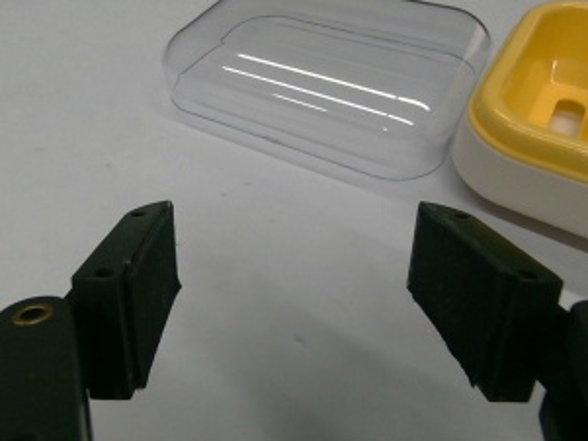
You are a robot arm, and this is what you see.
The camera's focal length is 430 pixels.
Input: What is the distance between the camera and the yellow dish @ (528,160), in centimetres?
Output: ~12.7 centimetres
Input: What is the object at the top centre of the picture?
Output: A clear plastic lid or tray
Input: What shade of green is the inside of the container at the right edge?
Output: It is yellow, not green
Input: What's the camera's distance to the surface at (131,229), in centimetres?
Output: ~8.1 centimetres
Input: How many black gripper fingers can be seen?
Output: There are two black gripper fingers.
Input: depth of the surface at (385,194)
(in centimetres)
Output: ~15.9 centimetres
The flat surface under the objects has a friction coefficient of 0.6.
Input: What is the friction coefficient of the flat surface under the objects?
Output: 0.6
